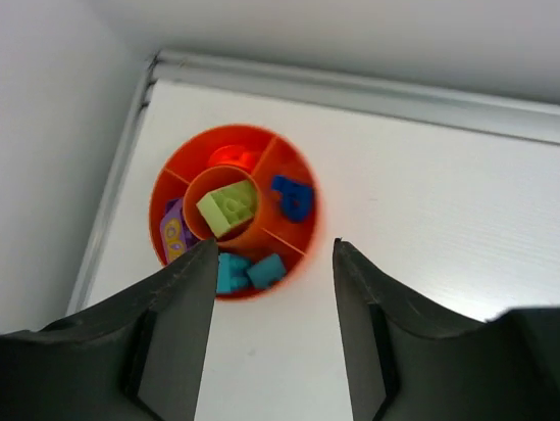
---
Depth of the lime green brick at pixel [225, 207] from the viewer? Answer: 31.1 centimetres.
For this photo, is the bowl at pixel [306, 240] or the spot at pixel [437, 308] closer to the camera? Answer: The spot at pixel [437, 308].
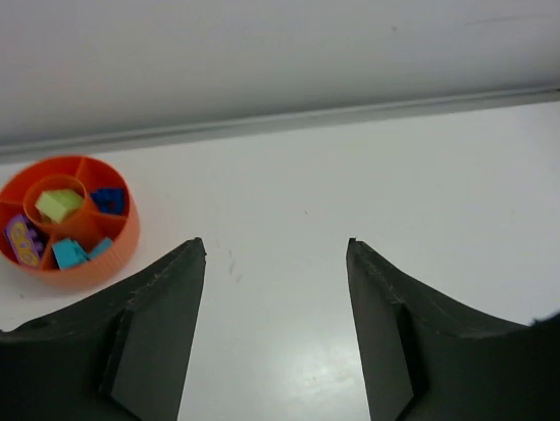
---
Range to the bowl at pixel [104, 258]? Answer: 43.9 centimetres.
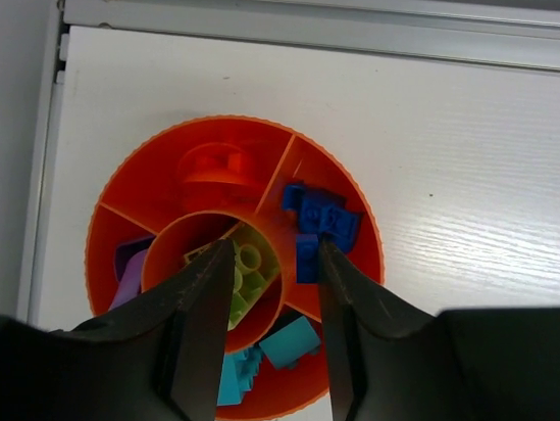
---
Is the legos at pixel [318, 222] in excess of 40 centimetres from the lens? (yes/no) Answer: No.
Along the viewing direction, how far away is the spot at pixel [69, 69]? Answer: 30.1 centimetres.
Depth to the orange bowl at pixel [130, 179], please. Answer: 20.4 centimetres.
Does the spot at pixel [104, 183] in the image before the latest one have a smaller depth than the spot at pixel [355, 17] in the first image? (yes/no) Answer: No.
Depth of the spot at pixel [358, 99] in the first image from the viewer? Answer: 43.9 centimetres.
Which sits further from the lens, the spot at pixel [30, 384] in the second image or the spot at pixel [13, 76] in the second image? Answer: The spot at pixel [13, 76] in the second image.
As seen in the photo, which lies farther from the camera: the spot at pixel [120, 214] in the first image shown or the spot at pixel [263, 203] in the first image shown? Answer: The spot at pixel [120, 214] in the first image shown.
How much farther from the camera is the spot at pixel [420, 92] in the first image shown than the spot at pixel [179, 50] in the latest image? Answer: 13.9 centimetres.
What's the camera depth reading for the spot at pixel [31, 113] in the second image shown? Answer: 56.9 centimetres.
